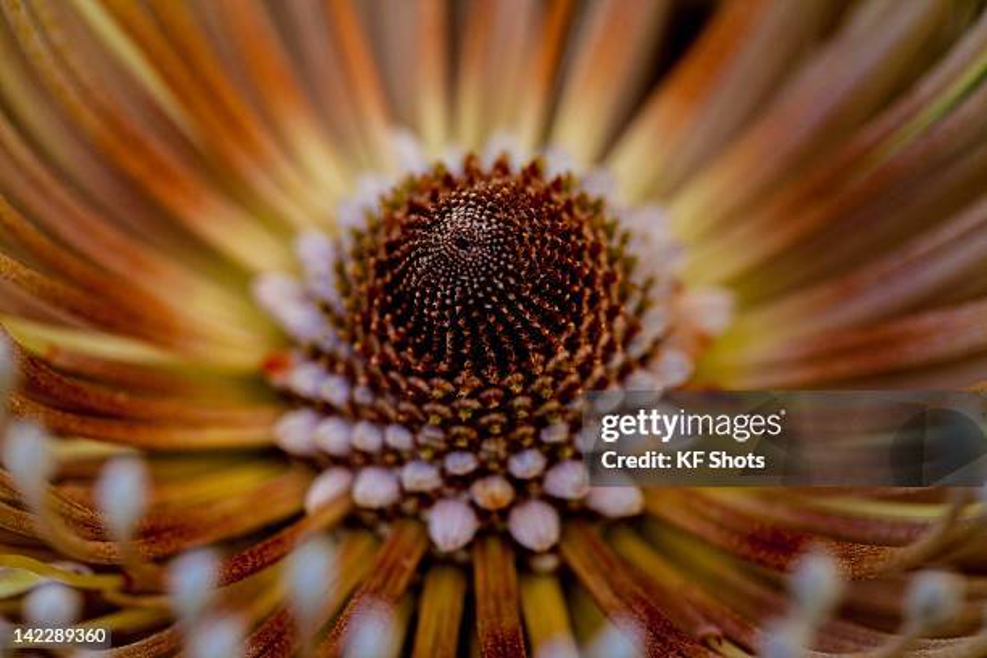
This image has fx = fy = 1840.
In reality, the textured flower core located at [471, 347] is 22 millimeters wide.
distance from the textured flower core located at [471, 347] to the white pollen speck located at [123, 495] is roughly 22 millimeters
